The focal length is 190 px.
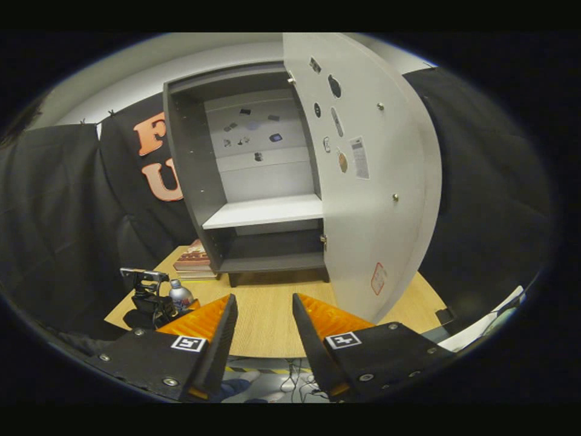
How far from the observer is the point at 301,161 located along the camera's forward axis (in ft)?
2.668

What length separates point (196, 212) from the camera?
520 mm

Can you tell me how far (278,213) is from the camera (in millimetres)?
611

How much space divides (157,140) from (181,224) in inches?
26.33

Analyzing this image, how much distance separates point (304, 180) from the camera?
850mm

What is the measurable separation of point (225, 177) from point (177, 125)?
1.378 ft

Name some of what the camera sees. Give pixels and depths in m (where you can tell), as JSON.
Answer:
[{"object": "open door", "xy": [367, 182]}, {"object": "bottle", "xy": [180, 294]}, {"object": "cabinet", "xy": [258, 212], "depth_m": 0.645}]

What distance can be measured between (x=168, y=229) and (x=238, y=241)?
23.86 inches

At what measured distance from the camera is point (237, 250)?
75.6cm

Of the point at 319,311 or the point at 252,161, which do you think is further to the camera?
the point at 252,161

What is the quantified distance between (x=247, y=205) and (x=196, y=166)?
0.941 feet

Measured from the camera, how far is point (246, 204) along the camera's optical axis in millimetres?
767

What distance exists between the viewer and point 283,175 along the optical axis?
832 millimetres

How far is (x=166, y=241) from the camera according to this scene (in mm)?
1074

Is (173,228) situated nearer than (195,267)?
No

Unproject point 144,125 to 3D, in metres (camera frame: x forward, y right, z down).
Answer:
(0.669, -0.832, -0.694)

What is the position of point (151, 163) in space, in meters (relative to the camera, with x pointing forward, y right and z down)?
(0.823, -0.818, -0.409)

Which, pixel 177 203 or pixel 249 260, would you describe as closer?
pixel 249 260
